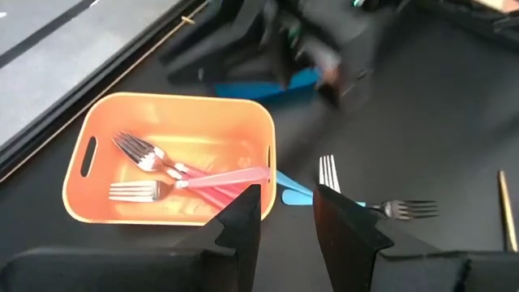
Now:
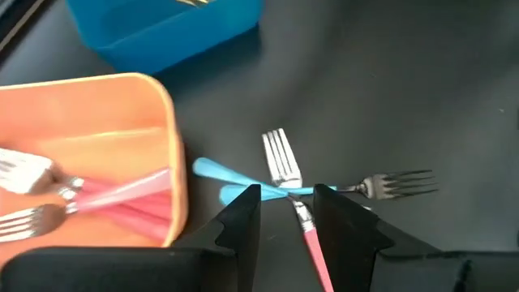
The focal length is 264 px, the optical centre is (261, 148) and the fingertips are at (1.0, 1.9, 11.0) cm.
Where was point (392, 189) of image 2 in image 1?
[405, 212]
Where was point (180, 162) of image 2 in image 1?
[274, 164]
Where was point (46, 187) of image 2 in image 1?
[159, 168]
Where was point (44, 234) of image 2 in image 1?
[154, 201]
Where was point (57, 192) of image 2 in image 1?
[167, 172]
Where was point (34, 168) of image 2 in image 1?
[151, 153]
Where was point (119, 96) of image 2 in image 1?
[232, 113]
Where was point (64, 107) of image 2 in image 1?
[189, 114]
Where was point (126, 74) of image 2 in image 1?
[244, 100]
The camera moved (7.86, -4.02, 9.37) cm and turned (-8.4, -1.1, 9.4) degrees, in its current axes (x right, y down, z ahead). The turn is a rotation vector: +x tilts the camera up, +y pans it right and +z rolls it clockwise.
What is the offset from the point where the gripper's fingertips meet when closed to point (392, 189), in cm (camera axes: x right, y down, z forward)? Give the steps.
In image 1: (405, 212)
Lens distortion: small
Without the rotation = (405, 212) rotated by (8.4, 1.1, -9.4) degrees = (414, 148)
Parallax in y = 148 - 189 = -41 px
Pixels from centre = 148 - 148 = 0 px
Depth = (focal length * move down - pixels from centre * move ahead) / parallax = (264 * (-4.02) - 0 * 9.37) / (-41) = (-1061.28 - 0) / (-41) = -1061.28 / (-41) = 25.9 cm
Right of the camera = (x - centre x) * depth / focal length = (392 - 261) * 25.9 / 264 = 12.9 cm
Down from the camera = (y - centre y) * depth / focal length = (189 - 148) * 25.9 / 264 = 4.0 cm
From the fingertips = (right, down, depth) - fingertips = (12.9, 4.0, 25.9) - (1.0, 1.9, 11.0) = (11.9, 2.1, 14.9) cm
Between the fingers? no
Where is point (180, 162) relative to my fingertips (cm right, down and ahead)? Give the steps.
In image 1: (274, 164)
Lens distortion: small
Without the rotation = (274, 164) rotated by (8.4, 1.1, -9.4) degrees = (278, 123)
Parallax in x = 278 - 180 = 98 px
Pixels from centre = 278 - 261 = 17 px
Depth = (focal length * move right - pixels from centre * move ahead) / parallax = (264 * 7.86 - 17 * 9.37) / 98 = (2075.04 - 159.29) / 98 = 1915.75 / 98 = 19.5 cm
Right of the camera = (x - centre x) * depth / focal length = (180 - 261) * 19.5 / 264 = -6.0 cm
Down from the camera = (y - centre y) * depth / focal length = (162 - 148) * 19.5 / 264 = 1.0 cm
From the fingertips = (right, down, depth) - fingertips = (-6.0, 1.0, 19.5) - (1.0, 1.9, 11.0) = (-7.0, -0.9, 8.5) cm
Between the fingers? no
